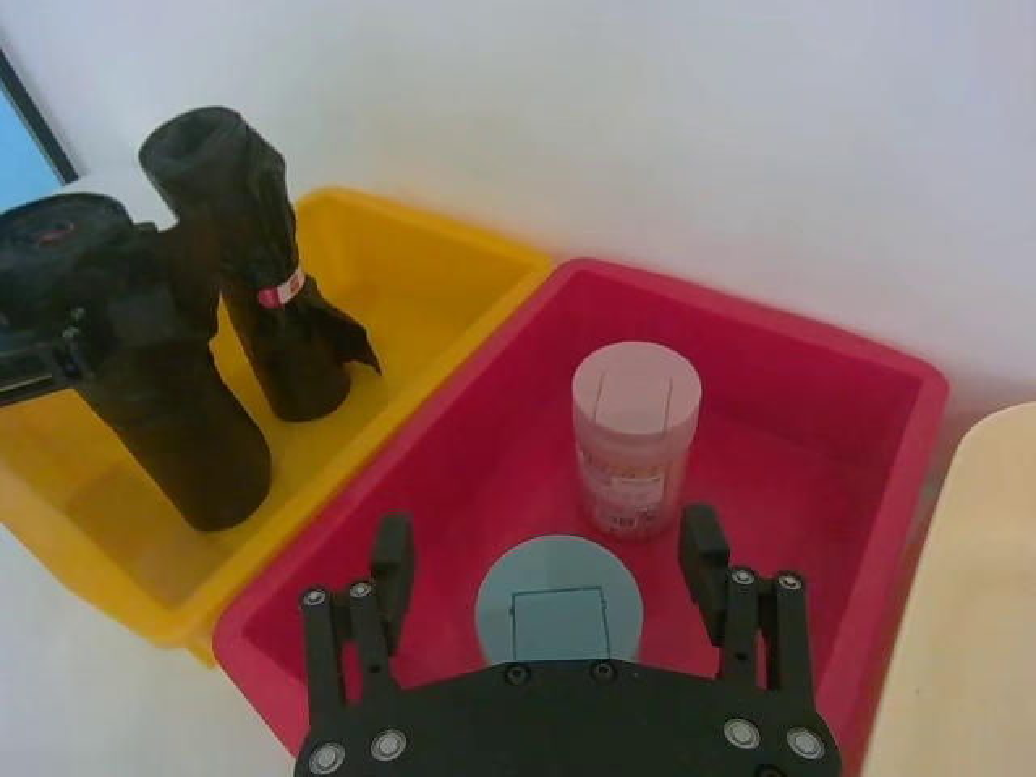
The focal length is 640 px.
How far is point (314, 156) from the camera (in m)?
0.43
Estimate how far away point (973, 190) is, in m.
0.22
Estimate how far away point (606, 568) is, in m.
0.19
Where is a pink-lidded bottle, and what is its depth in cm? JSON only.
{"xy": [635, 389], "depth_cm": 24.3}
